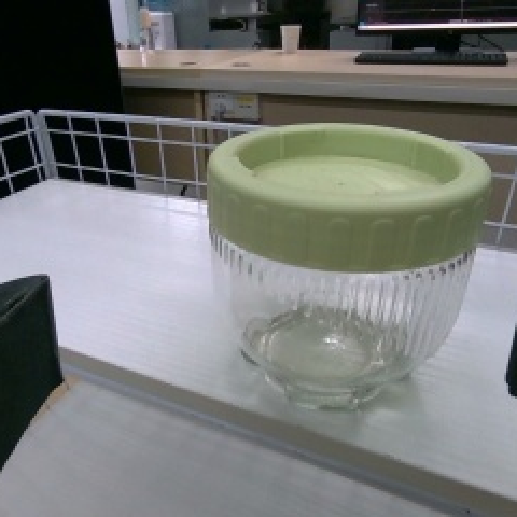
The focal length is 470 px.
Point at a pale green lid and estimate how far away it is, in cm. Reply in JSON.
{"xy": [339, 197], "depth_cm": 10.6}
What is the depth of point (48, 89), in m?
1.053
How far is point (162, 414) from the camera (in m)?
0.399
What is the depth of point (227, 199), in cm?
12.0
